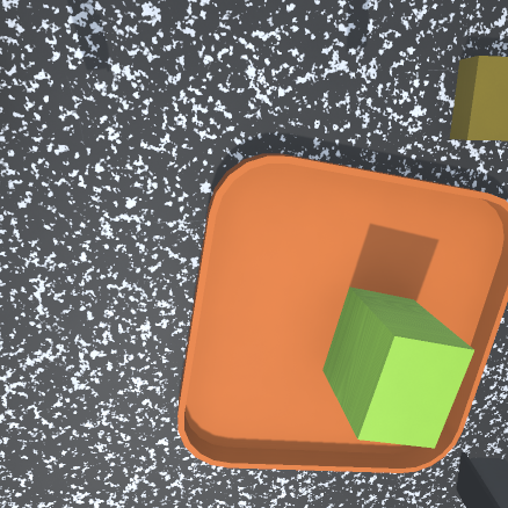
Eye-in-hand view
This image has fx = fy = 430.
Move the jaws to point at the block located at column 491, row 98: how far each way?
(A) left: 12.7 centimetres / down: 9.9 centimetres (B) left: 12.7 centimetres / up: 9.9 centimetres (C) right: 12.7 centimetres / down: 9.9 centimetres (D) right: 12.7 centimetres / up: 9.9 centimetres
D
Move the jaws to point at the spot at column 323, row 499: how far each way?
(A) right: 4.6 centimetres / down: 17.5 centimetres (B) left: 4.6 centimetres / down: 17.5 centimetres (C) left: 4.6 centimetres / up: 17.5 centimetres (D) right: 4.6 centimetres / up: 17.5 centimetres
A
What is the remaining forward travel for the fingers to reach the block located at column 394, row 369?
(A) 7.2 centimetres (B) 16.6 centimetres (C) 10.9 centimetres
C
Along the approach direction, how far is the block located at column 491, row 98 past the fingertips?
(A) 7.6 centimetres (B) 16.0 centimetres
B
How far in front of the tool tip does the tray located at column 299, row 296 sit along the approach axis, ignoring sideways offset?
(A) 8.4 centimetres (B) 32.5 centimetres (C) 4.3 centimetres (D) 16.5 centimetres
D
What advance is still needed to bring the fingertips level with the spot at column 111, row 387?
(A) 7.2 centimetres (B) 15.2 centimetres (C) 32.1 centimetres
B
